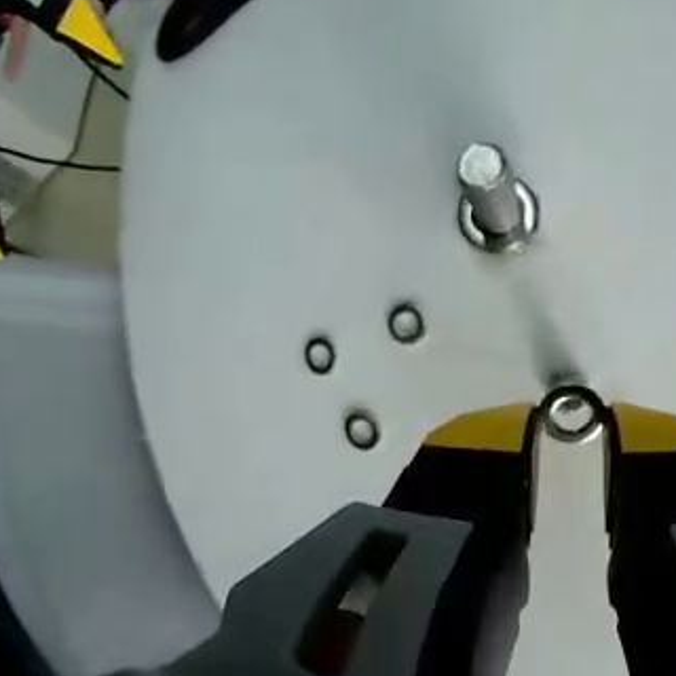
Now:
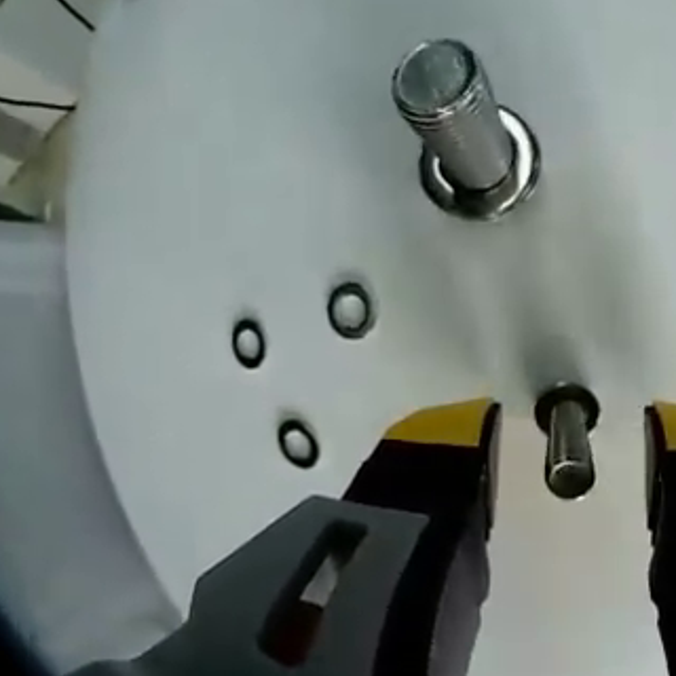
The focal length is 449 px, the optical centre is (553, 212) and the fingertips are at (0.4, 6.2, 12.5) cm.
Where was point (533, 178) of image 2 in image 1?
[535, 224]
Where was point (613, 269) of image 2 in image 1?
[604, 291]
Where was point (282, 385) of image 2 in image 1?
[349, 385]
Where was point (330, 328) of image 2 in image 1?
[390, 337]
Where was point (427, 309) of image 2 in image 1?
[469, 321]
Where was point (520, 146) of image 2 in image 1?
[525, 202]
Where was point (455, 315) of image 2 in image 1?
[487, 324]
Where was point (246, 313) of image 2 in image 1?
[316, 333]
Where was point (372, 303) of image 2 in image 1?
[423, 317]
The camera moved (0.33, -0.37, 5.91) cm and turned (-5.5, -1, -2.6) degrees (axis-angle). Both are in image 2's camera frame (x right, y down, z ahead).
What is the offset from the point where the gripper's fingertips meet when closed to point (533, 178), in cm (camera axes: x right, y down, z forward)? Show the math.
Same point in image 1: (535, 224)
Lens distortion: too large to triangulate
Depth ≈ 13.2 cm
Right of the camera = (x − centre x) × depth / focal length = (533 − 553) × 13.2 / 449 = -0.6 cm
Down from the camera = (y − centre y) × depth / focal length = (178 − 212) × 13.2 / 449 = -1.0 cm
From the fingertips = (right, down, depth) − fingertips = (-0.6, -1.0, 13.2) − (0.4, 6.2, 12.5) = (-1.0, -7.2, 0.7) cm
Between the fingers? no
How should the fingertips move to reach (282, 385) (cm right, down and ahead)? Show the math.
Same point in image 1: (349, 385)
Lens distortion: too large to triangulate
Depth ≈ 13.1 cm
Right of the camera ≈ -9.7 cm
Down from the camera ≈ 6.2 cm
From the fingertips = (right, down, depth) − fingertips = (-9.7, 6.2, 13.1) − (0.4, 6.2, 12.5) = (-10.1, 0.0, 0.6) cm
Between the fingers? no
